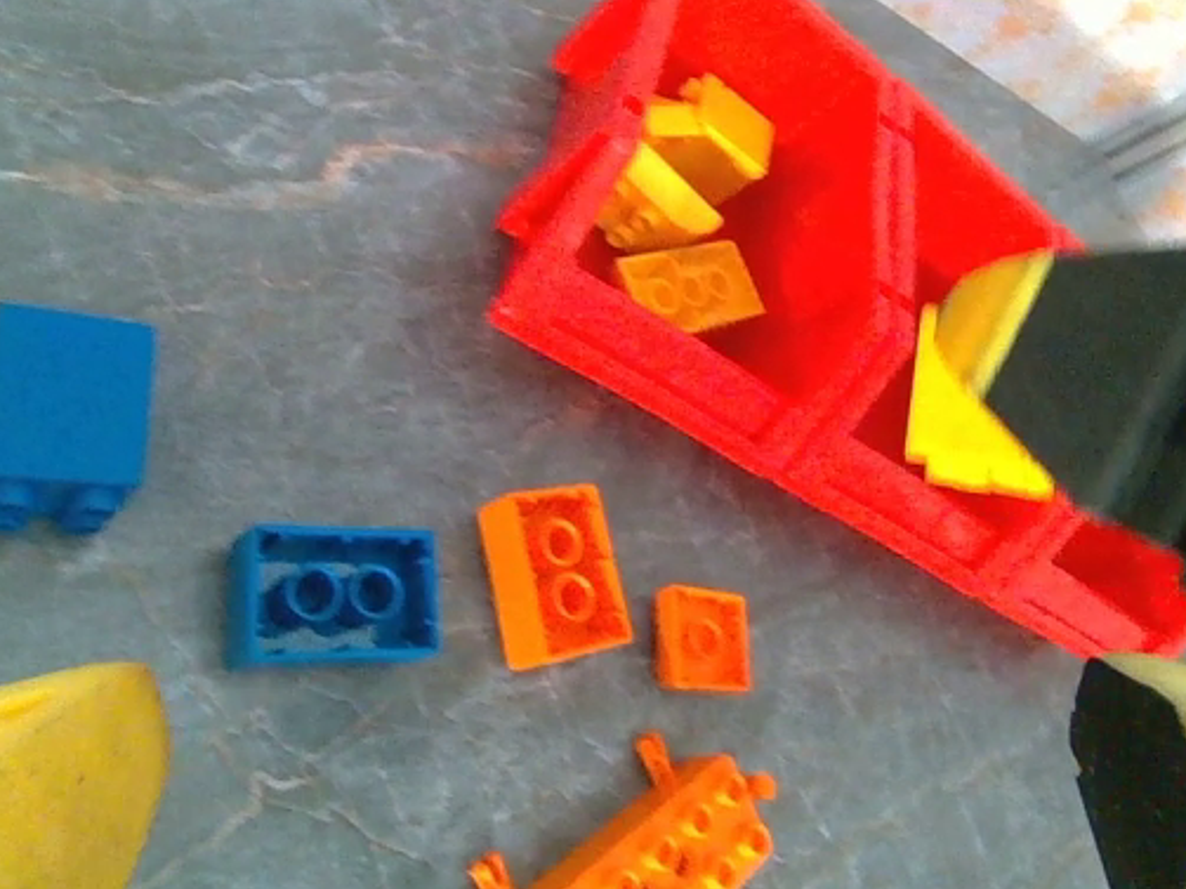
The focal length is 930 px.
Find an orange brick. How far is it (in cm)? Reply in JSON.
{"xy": [552, 571], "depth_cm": 27.1}
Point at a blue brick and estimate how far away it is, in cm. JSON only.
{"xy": [64, 390], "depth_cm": 19.6}
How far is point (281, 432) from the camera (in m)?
0.255
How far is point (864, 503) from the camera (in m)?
0.342
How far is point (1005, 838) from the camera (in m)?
0.375
